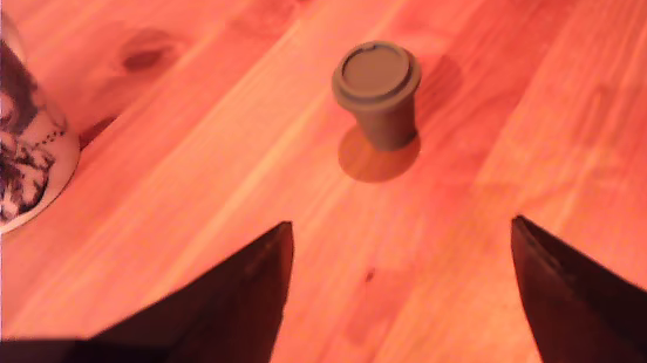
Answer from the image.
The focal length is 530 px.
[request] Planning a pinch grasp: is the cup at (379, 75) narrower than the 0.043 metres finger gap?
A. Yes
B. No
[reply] A.
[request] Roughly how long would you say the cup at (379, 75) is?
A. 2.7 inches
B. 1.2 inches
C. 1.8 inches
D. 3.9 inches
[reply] C.
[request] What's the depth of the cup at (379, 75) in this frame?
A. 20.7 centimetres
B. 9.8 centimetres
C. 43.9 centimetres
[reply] A.
